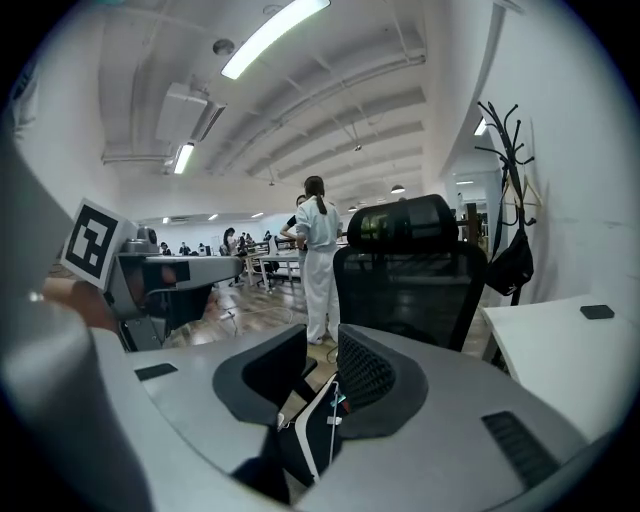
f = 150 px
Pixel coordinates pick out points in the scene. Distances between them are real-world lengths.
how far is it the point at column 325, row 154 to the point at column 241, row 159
It's about 2.62 metres.
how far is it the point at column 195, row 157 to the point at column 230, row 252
It's about 2.66 metres.
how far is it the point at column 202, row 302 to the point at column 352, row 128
It's about 4.35 metres.
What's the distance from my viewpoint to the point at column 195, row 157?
Roughly 2.82 metres.
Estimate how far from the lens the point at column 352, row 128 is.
It's 3.11 metres away.
